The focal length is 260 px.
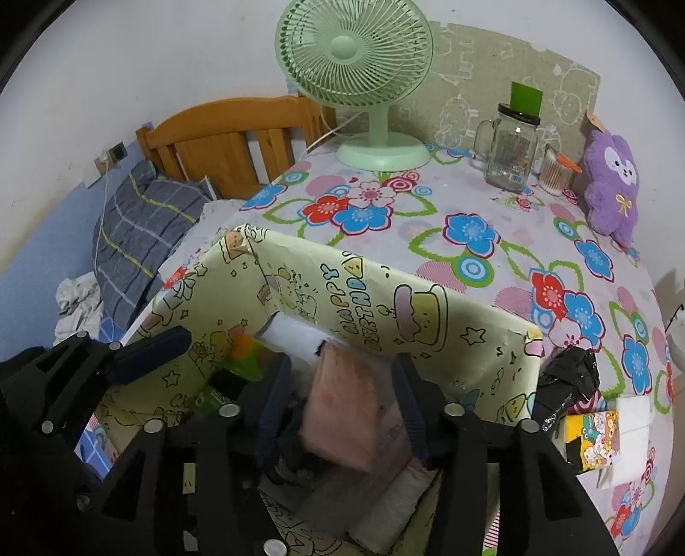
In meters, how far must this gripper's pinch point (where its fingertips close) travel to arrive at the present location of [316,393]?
0.022

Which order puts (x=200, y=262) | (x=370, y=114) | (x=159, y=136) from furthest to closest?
(x=159, y=136) → (x=370, y=114) → (x=200, y=262)

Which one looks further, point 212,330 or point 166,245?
point 166,245

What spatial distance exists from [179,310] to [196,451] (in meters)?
0.104

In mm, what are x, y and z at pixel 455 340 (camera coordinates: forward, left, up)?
(132, -62, -25)

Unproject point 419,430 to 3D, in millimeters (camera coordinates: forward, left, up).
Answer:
(73, -25, -44)

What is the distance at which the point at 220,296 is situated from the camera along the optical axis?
0.167 meters

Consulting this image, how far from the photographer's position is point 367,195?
14.02 inches

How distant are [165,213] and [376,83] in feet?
2.461

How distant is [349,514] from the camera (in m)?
0.120

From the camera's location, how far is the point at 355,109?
320 mm

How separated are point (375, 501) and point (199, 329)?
15.6cm

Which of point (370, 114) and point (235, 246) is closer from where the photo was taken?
point (235, 246)

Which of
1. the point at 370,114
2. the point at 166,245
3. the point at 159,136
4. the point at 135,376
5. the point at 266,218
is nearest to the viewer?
the point at 135,376

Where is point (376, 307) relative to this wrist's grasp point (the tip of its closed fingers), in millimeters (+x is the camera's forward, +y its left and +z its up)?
(21, -20, 28)

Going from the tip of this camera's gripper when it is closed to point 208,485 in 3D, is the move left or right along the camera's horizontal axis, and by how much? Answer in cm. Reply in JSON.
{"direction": "left", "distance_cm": 3.4}

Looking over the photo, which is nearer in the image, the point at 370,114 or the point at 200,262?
the point at 200,262

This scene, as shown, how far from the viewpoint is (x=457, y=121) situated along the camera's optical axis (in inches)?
16.49

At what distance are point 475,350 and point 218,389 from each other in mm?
166

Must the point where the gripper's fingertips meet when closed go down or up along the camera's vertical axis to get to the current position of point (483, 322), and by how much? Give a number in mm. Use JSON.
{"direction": "up", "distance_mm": 22}

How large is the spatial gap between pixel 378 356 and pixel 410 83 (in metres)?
0.344

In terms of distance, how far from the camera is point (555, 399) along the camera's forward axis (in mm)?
135

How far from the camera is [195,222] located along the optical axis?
711 millimetres

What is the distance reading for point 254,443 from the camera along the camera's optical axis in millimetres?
68

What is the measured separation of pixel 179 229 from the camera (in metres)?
0.687

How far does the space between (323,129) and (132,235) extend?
709 mm

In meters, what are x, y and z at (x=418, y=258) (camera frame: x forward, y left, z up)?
(0.272, -0.083, 0.038)
